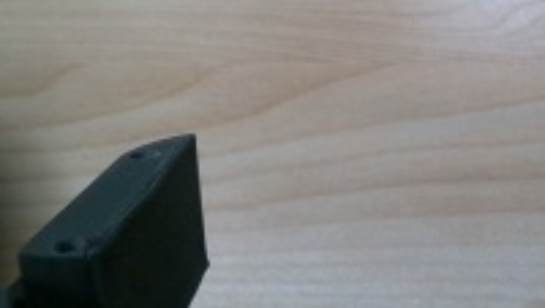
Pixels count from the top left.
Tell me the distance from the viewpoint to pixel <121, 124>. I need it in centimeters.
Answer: 19.9 cm, roughly.
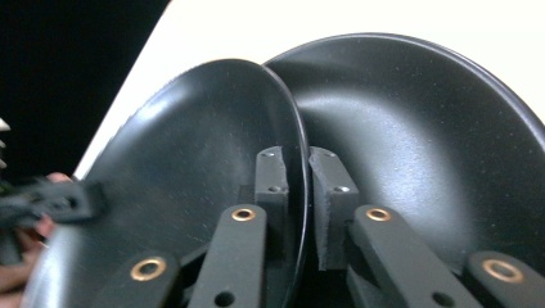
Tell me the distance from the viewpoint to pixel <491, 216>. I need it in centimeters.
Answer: 10.3 cm, roughly.
